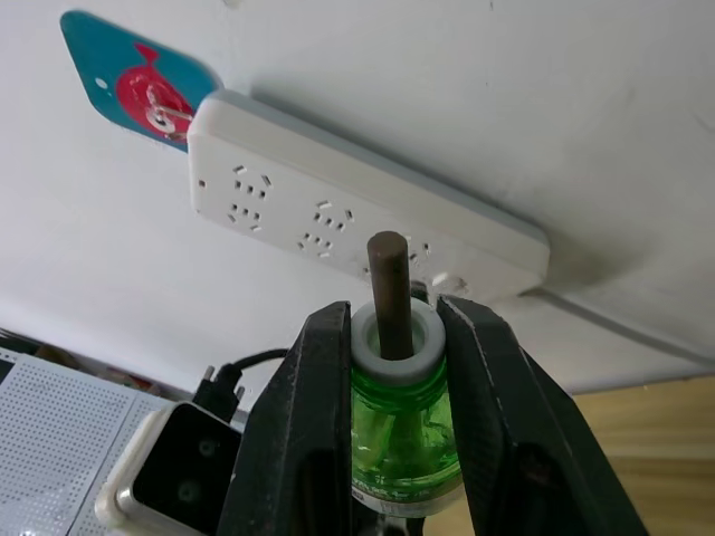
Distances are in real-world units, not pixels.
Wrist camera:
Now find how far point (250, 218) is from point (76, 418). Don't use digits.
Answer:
Ninety-one centimetres.
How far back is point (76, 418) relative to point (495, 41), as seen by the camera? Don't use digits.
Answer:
Seventy-four centimetres.
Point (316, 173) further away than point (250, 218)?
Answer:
No.
